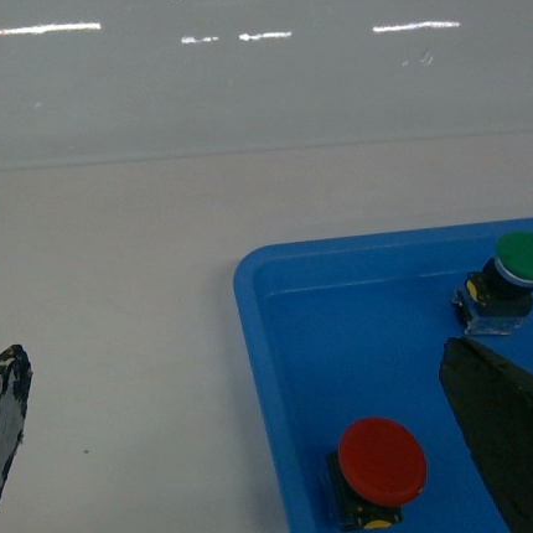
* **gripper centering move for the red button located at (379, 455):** right: 7.3 centimeters, down: 12.3 centimeters
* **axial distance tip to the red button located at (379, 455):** 7.2 centimeters
